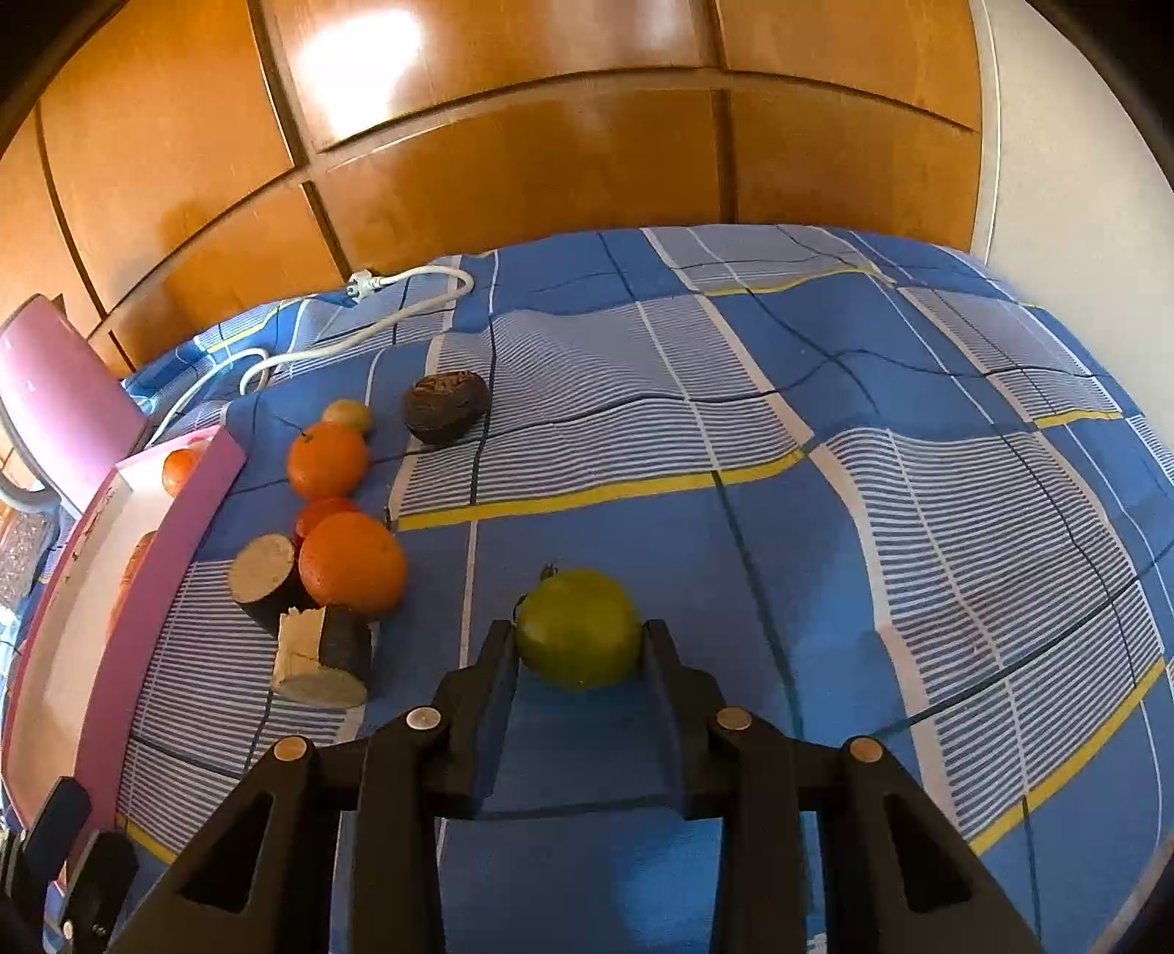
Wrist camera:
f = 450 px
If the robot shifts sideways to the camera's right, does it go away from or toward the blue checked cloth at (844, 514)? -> Toward
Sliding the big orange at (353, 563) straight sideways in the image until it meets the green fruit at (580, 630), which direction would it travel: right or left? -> Right
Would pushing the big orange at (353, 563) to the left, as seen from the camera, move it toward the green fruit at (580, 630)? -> No
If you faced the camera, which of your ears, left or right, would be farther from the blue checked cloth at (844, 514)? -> Right
